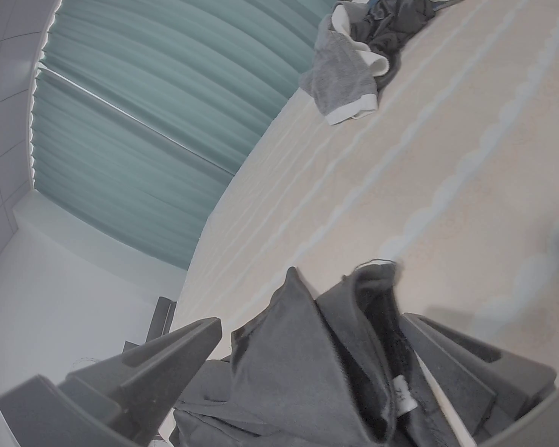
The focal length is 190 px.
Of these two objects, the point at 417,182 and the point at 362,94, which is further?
the point at 362,94

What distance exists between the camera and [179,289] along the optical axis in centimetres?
240.2

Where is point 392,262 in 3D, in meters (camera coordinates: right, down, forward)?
(0.080, 0.028, 0.123)

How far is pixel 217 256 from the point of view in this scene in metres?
0.60

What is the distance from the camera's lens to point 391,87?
0.693 ft

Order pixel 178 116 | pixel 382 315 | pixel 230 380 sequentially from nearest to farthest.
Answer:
pixel 382 315 → pixel 230 380 → pixel 178 116

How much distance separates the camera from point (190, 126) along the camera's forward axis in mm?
1454

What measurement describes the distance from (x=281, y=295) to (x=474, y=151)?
220 mm

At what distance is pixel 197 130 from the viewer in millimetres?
1477

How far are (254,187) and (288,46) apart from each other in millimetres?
1248

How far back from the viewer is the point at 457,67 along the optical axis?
4.69 inches

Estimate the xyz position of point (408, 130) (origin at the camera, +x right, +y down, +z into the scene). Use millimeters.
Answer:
(126, -94, 157)

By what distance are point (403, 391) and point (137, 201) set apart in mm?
2423

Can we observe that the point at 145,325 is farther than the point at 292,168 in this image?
Yes

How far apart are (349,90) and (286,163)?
21.5cm

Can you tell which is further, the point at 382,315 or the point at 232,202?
the point at 232,202

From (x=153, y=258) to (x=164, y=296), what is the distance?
53.7 centimetres

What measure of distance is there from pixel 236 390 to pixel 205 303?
0.36 metres

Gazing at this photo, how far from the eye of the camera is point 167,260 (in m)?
2.44

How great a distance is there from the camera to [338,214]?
19.9 cm

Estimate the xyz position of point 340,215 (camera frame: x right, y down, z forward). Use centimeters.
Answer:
(6.3, -0.9, 19.5)

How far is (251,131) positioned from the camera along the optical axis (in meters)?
1.49

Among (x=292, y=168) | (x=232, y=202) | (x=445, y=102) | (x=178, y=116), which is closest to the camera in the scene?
(x=445, y=102)
